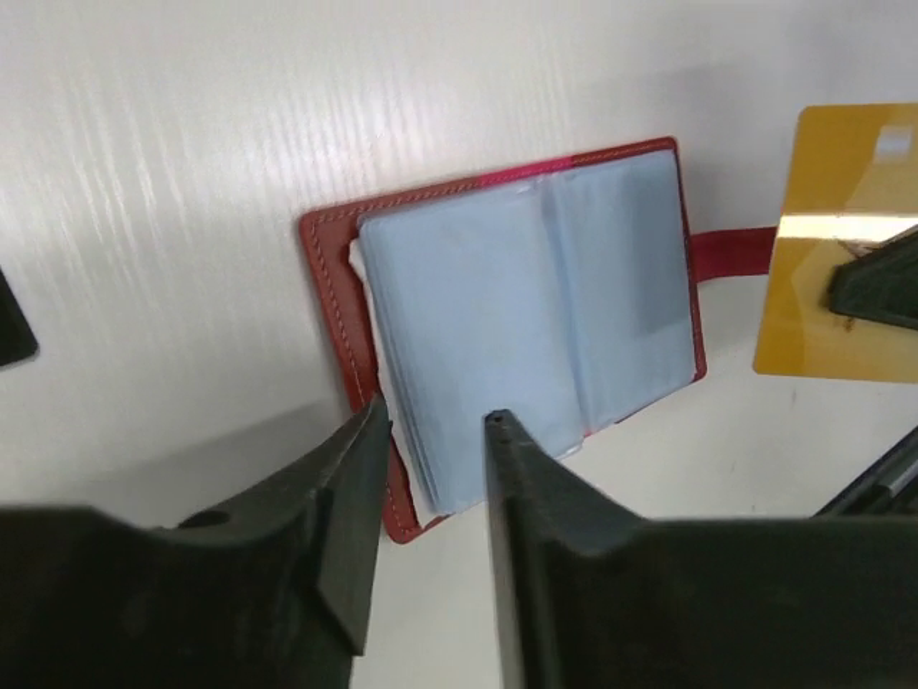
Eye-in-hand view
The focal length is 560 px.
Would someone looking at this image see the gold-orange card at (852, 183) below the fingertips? no
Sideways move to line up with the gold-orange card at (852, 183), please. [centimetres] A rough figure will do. 12 right
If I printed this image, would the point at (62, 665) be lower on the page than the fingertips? yes
